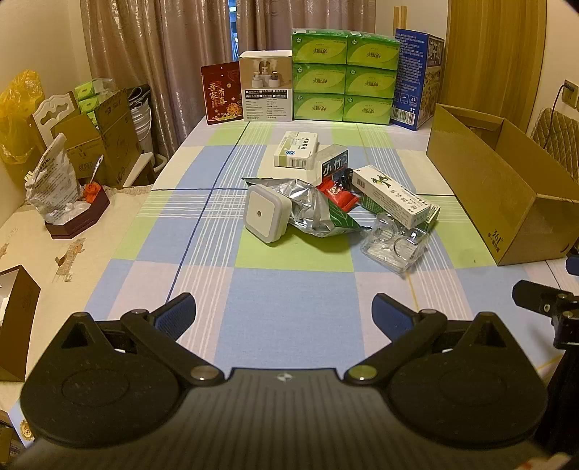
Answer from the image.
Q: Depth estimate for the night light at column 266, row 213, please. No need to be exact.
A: Depth: 33 centimeters.
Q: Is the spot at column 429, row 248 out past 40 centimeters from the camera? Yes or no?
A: no
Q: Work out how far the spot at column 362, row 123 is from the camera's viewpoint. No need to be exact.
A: 66 centimeters.
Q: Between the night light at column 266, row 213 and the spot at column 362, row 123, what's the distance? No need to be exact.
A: Looks like 47 centimeters.
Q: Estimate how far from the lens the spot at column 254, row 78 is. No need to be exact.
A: 58 centimeters from the camera.
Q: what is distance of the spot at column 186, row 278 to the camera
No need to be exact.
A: Estimated at 31 centimeters.
